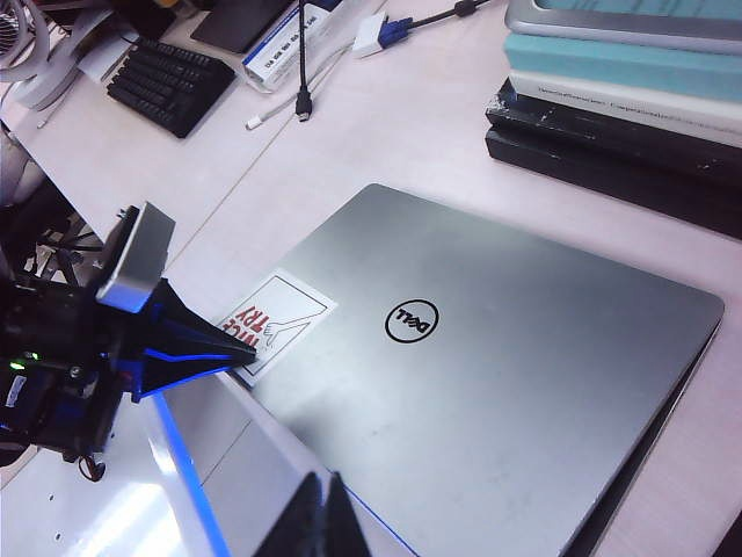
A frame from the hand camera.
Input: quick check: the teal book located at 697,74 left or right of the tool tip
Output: Going by the photo, right.
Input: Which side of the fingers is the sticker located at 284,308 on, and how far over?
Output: Probably 8.5 cm to the left.
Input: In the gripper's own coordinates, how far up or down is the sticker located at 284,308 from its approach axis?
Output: You'd move 20.1 cm down.
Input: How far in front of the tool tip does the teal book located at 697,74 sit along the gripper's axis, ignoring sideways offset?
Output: 27.3 cm forward.
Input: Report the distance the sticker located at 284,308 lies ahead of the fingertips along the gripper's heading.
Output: Approx. 34.2 cm.
